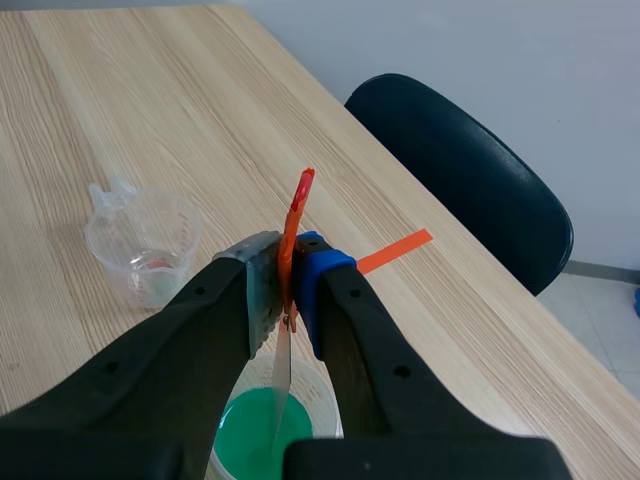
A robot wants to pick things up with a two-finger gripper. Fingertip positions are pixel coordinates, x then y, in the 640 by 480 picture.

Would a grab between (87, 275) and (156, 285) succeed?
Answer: No

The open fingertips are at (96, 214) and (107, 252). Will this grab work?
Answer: No

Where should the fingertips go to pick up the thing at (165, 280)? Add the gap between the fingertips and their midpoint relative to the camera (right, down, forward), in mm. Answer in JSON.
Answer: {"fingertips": [[97, 296], [124, 260]], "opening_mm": 39, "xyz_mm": [-184, 34, 334]}

